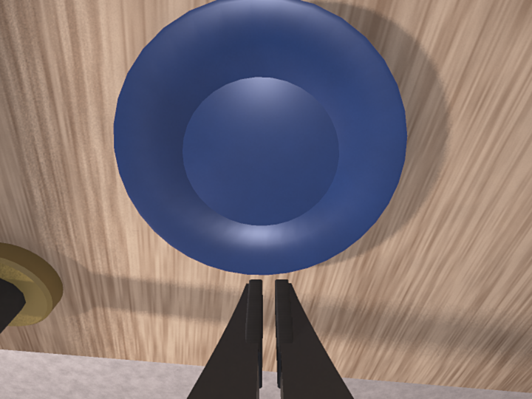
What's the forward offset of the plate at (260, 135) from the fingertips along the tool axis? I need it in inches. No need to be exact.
Roughly 5 in ahead of the tips.
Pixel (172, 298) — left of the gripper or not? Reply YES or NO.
YES
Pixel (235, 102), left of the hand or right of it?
Left for pixel (235, 102).
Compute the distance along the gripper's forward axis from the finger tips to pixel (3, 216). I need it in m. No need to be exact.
0.13 m or so.
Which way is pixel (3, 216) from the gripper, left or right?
Pretty sure it's left.
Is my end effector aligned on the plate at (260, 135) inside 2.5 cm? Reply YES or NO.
NO
